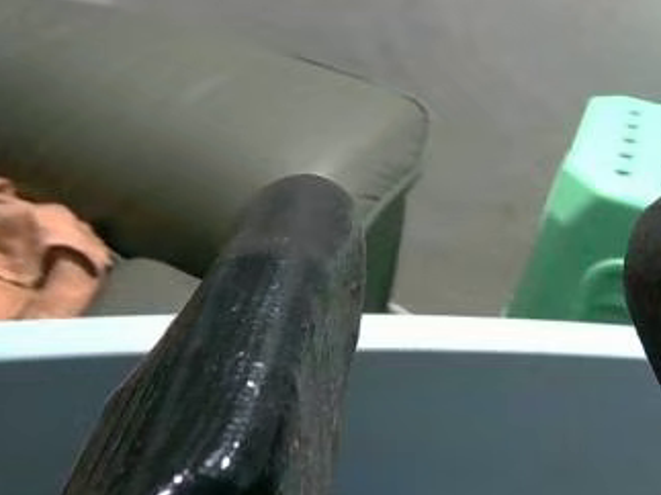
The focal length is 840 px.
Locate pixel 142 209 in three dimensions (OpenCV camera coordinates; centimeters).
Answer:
(-17.4, -3.7, 81.3)

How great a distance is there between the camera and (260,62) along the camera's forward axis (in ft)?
2.85

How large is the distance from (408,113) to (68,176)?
0.34m

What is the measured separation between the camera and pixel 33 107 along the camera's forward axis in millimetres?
863

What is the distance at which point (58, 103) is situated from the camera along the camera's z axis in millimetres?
855

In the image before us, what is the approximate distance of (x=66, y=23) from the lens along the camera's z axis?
0.91 meters

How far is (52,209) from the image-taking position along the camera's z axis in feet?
2.58

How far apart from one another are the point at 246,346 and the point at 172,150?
76.1 centimetres

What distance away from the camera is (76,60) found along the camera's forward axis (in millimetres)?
870

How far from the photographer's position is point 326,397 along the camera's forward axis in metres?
0.08

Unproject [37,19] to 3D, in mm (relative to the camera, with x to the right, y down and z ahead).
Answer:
(-311, -246, 916)

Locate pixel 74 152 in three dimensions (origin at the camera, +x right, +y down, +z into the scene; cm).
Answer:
(-24.6, -9.4, 84.1)

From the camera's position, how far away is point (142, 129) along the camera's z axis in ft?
2.69

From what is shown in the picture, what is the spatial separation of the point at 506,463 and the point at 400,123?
45.1 centimetres

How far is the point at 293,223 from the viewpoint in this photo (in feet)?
0.28

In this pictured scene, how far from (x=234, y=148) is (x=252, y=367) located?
2.434ft

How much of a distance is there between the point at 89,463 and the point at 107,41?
34.63 inches
